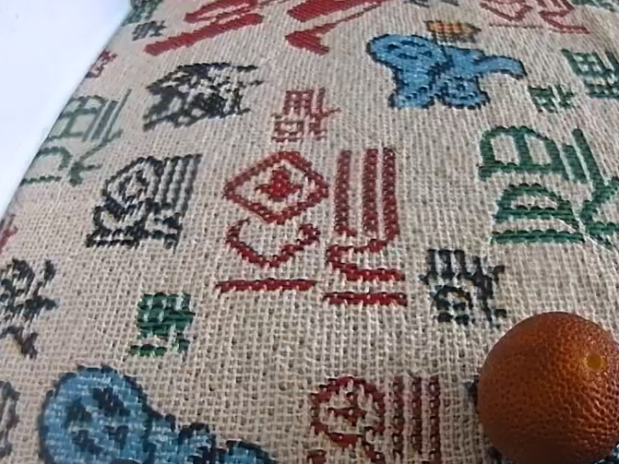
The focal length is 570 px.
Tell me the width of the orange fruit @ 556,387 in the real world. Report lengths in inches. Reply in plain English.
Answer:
1.2 inches
